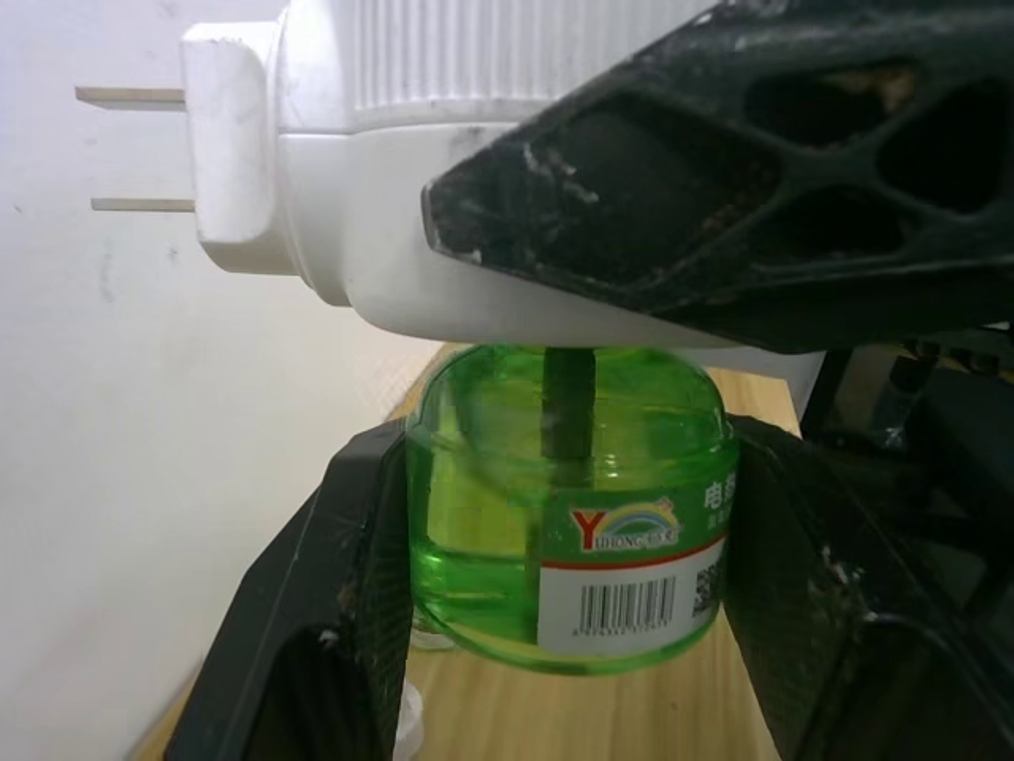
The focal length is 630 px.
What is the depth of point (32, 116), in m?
0.16
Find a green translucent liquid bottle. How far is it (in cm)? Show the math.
Pixel: (536, 547)
Opposite edges: (409, 507), (727, 514)
Size in the image = √((727 − 409)² + (514 − 507)²) = 318 px
Physical size ≈ 3.7 cm
Distance = focal length × physical size / size in the image = 630 × 3.7 / 318 = 7.3 cm
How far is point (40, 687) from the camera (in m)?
0.19
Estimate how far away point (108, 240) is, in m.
0.19
